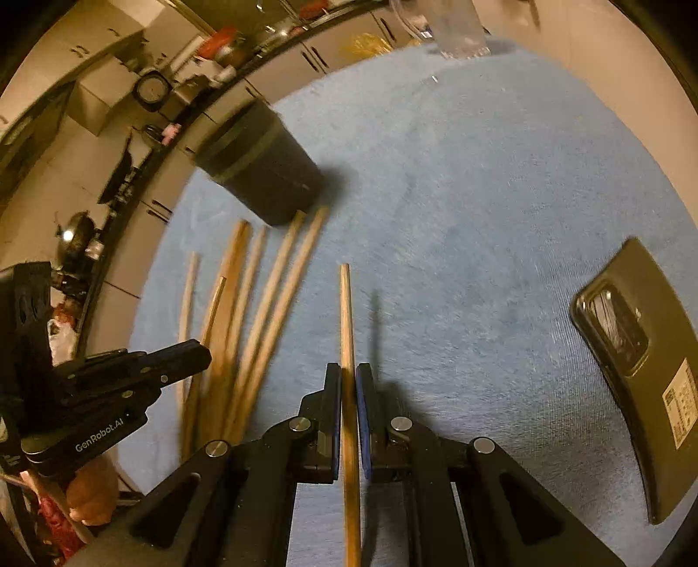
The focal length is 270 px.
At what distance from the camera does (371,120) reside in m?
0.242

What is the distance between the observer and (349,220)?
19.6cm

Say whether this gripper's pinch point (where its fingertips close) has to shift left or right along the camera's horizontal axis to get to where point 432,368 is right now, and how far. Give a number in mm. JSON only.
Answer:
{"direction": "right", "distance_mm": 44}

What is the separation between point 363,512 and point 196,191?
0.528 metres

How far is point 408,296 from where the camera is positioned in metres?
0.151

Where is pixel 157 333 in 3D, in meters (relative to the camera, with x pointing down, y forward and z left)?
(0.042, 0.289, 0.245)

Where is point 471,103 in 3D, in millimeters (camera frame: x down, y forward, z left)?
(-194, 186, -125)

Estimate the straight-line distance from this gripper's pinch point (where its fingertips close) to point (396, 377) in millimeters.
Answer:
28

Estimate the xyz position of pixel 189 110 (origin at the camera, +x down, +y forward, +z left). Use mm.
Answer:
(-1119, 1070, 905)

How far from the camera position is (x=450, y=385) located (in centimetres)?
12.1

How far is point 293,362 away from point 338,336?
0.036 metres

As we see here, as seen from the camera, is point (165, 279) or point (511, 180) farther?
point (165, 279)

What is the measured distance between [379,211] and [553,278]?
0.125 metres

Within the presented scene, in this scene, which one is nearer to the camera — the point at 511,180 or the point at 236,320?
the point at 511,180

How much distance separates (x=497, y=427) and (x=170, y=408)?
286mm

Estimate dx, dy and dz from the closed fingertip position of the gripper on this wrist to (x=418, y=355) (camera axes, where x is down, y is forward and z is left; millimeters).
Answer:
(-8, 6, -38)

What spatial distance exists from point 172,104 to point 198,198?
54.09 inches

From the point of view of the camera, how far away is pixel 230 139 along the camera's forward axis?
146mm

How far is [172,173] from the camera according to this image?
0.977 m

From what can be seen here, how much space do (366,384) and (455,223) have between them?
114 mm

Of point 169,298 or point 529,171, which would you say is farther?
point 169,298

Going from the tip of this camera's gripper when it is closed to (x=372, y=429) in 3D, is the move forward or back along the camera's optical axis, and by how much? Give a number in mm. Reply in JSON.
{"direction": "back", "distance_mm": 53}

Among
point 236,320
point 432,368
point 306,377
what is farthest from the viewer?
point 236,320

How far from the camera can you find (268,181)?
18.8 centimetres

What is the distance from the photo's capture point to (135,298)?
2.635 feet

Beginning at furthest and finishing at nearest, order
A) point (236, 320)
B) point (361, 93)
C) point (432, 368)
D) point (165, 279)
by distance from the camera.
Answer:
point (165, 279) > point (361, 93) > point (236, 320) > point (432, 368)

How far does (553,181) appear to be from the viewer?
0.414ft
